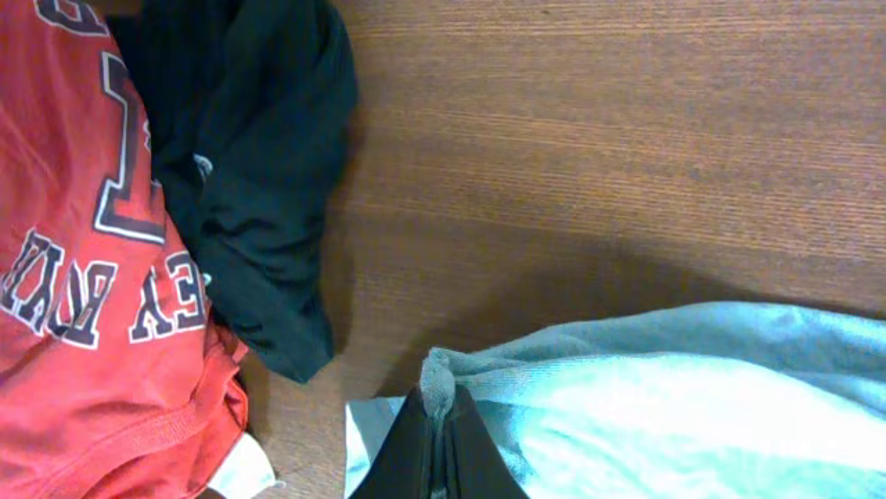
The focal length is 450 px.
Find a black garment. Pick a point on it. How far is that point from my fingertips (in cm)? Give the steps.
Where the fingertips would meet: pixel (439, 409), depth ≈ 9.5 cm
Black garment: pixel (241, 63), depth ≈ 24.9 cm
Forward = object depth - fingertip depth = 24.9 - 9.5 = 15.4 cm
Right of the fingertips ≈ -11.2 cm
Down from the fingertips ≈ -13.8 cm
Straight-line distance = √(forward² + right² + down²) = √(15.4² + (-11.2)² + (-13.8)²) = 23.5 cm
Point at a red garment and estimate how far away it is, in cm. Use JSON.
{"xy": [125, 399], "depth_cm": 23.5}
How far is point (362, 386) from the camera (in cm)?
27.2
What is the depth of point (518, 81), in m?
0.27
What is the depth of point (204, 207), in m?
0.27
